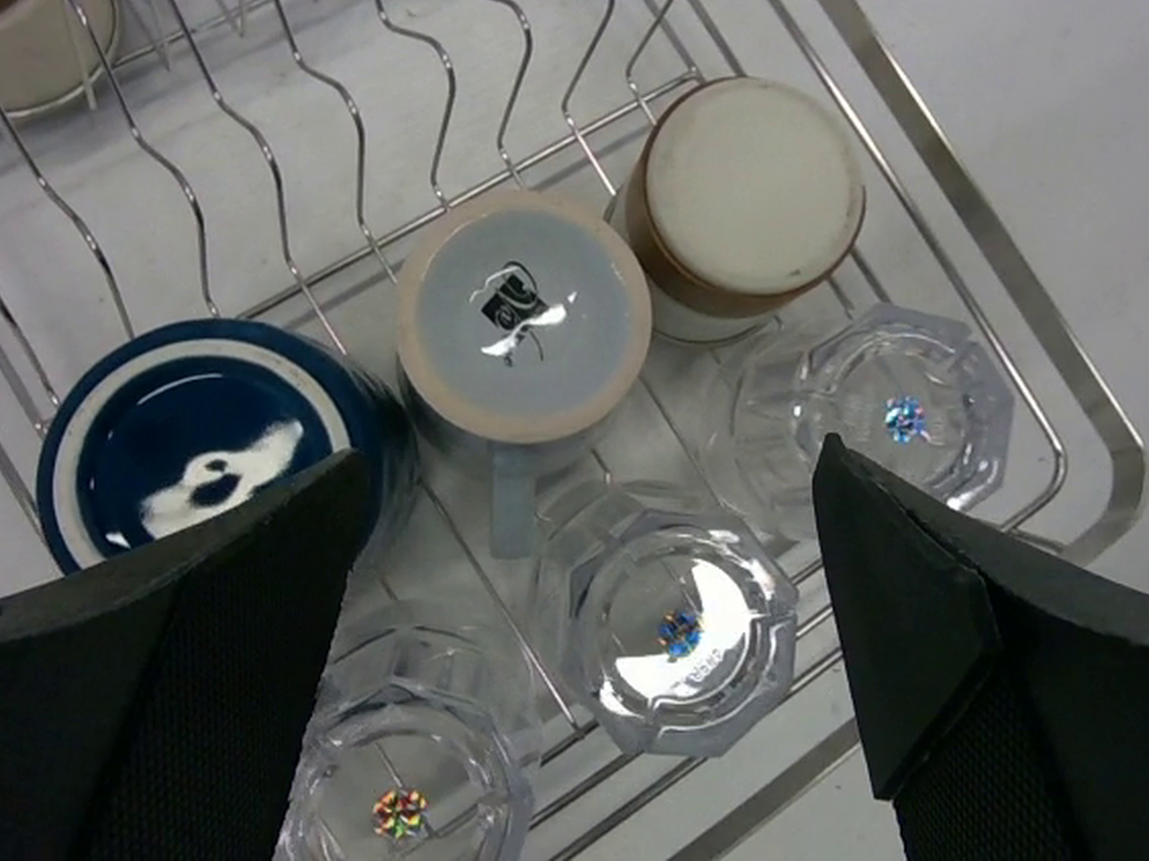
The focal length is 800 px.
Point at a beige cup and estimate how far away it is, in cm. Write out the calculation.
Location: (739, 207)
Opposite edges: (695, 90), (782, 306)
Apparent span = √((782 - 695)² + (306 - 90)²) = 233 px
Actual span ≈ 6.8 cm
Distance from the camera = focal length · actual span / apparent span = 800 · 6.8 / 233 = 23.3 cm
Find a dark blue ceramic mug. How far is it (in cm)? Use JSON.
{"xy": [201, 413], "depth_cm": 19.8}
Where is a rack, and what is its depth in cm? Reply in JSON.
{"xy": [519, 25], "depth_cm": 34.2}
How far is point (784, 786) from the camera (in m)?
0.318
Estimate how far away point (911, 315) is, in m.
0.228
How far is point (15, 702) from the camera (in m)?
0.064
